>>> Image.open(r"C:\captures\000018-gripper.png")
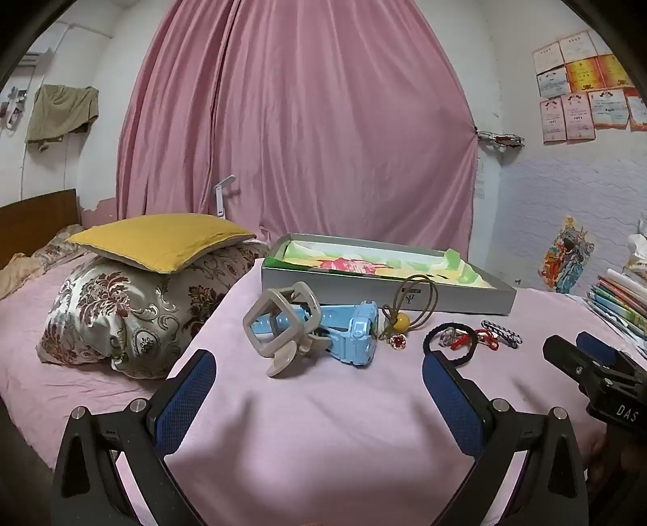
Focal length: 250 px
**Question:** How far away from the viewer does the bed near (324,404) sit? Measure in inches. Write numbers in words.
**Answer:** Six inches.

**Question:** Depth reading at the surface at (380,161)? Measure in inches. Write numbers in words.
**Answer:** Forty-nine inches.

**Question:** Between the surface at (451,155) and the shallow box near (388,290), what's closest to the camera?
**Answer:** The shallow box near (388,290).

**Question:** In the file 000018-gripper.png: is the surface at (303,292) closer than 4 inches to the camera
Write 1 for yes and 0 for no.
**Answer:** 0

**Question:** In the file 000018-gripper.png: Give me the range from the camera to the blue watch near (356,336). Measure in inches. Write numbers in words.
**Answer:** Seven inches.

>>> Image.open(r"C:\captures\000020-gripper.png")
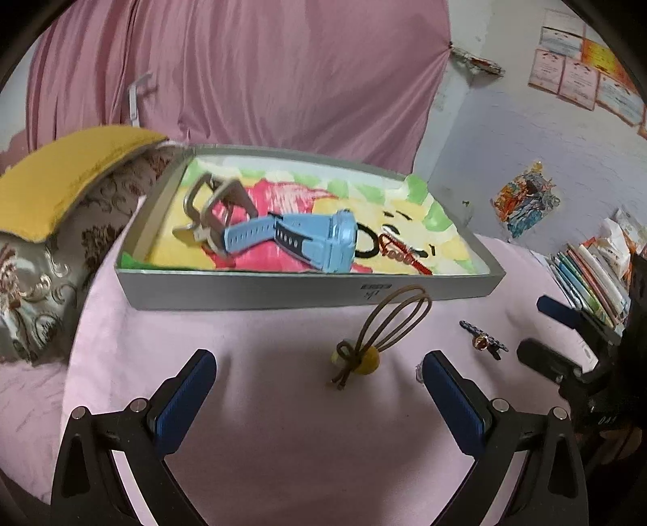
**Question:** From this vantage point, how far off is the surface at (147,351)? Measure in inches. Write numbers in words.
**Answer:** Five inches.

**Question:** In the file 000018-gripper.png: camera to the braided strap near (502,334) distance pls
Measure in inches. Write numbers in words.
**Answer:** Eight inches.

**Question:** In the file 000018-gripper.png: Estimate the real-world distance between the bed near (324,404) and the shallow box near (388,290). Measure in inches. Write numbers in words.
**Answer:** Six inches.

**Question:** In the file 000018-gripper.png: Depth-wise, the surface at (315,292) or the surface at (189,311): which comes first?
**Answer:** The surface at (315,292).

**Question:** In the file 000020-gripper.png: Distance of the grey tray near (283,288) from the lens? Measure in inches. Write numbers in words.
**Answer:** Six inches.

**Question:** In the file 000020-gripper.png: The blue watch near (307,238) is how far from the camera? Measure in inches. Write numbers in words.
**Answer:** Seven inches.

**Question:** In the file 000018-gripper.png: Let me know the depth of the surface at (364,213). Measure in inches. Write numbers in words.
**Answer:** Fifty-three inches.

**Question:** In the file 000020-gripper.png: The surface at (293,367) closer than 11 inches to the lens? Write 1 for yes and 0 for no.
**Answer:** 1

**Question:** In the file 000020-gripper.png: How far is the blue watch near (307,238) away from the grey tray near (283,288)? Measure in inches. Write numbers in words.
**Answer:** Two inches.

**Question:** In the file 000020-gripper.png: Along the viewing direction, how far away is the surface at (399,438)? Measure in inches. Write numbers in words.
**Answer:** Five inches.

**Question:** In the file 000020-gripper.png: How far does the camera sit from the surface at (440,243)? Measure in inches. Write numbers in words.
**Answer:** Eleven inches.

